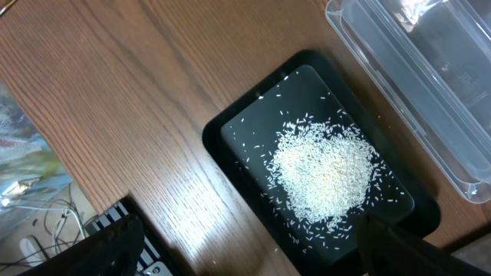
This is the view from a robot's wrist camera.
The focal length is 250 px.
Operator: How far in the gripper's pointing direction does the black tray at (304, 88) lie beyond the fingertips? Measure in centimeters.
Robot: 26.7 cm
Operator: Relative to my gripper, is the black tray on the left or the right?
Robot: right
